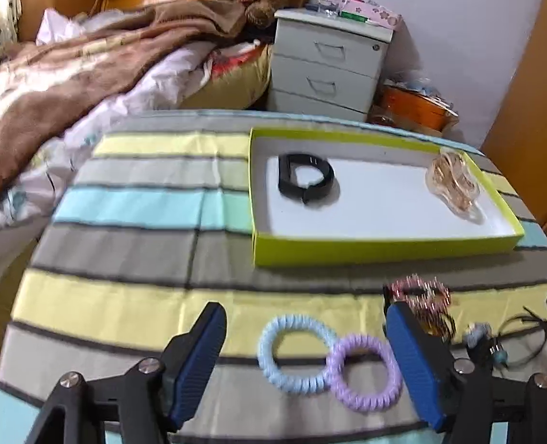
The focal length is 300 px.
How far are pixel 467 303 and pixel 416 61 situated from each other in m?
1.33

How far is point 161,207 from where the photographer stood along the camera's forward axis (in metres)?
0.25

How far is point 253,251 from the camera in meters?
0.21

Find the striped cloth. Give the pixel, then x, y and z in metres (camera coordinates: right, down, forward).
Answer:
(142, 264), at (-0.099, 0.031, 0.204)

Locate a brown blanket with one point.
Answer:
[46,92]

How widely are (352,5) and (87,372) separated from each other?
135.4 centimetres

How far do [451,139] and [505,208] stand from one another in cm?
128.8

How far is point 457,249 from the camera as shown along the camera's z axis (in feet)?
0.72

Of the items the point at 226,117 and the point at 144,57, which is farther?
the point at 144,57

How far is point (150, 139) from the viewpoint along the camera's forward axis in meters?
0.32

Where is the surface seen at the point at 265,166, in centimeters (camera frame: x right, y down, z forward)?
(-0.9, -5.6, 29.5)

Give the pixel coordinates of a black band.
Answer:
[306, 179]

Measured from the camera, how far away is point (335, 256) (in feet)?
0.69

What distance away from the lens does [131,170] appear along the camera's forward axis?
0.916 feet

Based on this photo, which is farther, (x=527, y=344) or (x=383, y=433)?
(x=527, y=344)

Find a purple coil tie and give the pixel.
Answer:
(363, 372)

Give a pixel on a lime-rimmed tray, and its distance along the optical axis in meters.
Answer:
[382,243], 0.201 meters

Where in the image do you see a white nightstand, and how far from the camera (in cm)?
[329, 63], 89.3 cm

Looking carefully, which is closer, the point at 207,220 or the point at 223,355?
the point at 223,355

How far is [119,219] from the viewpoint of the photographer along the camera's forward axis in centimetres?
23.2

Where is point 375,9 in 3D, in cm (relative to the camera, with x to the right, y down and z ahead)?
(38.9, -88.1, 92.9)

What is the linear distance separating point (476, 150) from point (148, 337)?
1.732ft

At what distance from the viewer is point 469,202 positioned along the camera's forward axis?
0.27 m
